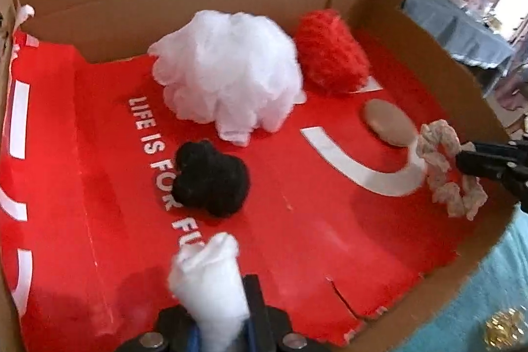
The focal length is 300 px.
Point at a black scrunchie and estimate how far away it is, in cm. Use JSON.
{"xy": [213, 181], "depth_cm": 14.8}
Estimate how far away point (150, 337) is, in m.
0.082
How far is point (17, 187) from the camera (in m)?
0.121
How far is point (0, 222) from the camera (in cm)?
9.6
